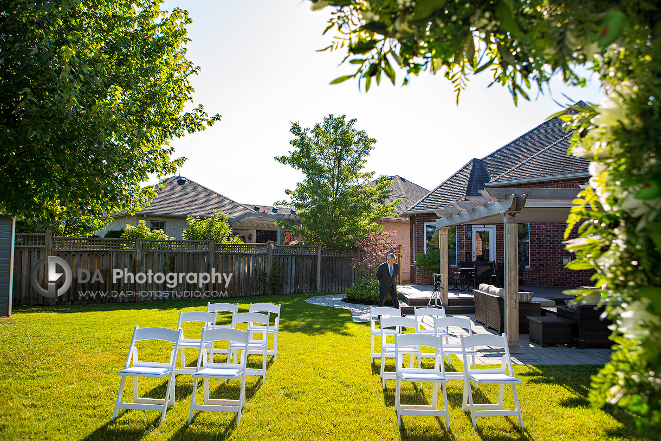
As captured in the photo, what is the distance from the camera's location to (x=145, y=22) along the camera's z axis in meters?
8.29

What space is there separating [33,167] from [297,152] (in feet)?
40.7

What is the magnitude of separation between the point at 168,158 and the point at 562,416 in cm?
826

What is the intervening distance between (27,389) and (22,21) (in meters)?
5.31

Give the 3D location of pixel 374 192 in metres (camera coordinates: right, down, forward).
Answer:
(2.08, -1.30, 17.66)

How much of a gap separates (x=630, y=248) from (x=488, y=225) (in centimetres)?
1698

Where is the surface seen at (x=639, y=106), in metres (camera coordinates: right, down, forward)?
(0.92, -0.34, 1.12)

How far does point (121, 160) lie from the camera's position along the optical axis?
635 centimetres

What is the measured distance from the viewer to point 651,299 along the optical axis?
1.03 meters

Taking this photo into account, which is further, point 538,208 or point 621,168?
point 538,208

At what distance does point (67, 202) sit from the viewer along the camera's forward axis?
6.62m

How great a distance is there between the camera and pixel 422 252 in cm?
1806

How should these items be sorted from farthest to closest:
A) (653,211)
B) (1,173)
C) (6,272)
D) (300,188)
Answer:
(300,188) → (6,272) → (1,173) → (653,211)

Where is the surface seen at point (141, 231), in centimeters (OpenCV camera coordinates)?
(-776, 47, 1538)

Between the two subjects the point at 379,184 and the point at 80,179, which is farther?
the point at 379,184

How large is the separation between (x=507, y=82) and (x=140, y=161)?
24.2ft

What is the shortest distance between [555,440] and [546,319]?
450 centimetres

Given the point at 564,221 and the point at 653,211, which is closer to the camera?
the point at 653,211

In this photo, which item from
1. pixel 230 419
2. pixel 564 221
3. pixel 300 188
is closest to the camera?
pixel 230 419

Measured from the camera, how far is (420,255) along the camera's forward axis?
1747 centimetres

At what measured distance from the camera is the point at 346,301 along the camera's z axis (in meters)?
14.1

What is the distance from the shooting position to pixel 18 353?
22.6 ft

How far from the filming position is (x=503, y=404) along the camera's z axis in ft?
16.6
